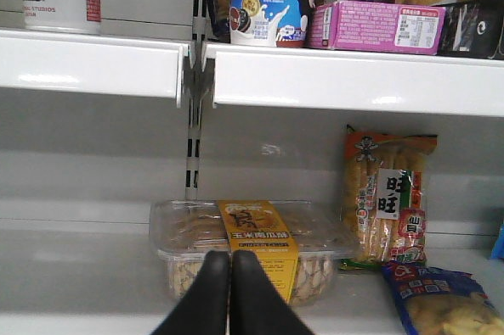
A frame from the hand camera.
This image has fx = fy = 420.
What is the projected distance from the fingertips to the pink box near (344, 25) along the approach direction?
0.231 meters
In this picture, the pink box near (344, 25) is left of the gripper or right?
right
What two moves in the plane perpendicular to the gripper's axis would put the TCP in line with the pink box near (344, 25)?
right by 0.085 meters, up by 0.065 meters
